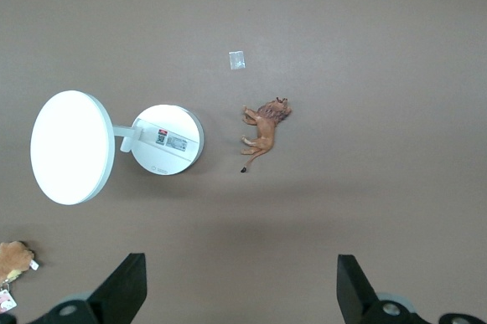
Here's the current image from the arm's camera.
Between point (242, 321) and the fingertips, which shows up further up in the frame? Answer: The fingertips.
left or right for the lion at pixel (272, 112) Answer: Right.
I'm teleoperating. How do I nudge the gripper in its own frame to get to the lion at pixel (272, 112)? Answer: Right by 2.5 centimetres, then up by 7.3 centimetres, then forward by 38.6 centimetres.
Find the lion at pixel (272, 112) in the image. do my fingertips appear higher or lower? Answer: Lower.
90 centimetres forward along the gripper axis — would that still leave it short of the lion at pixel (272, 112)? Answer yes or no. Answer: No.
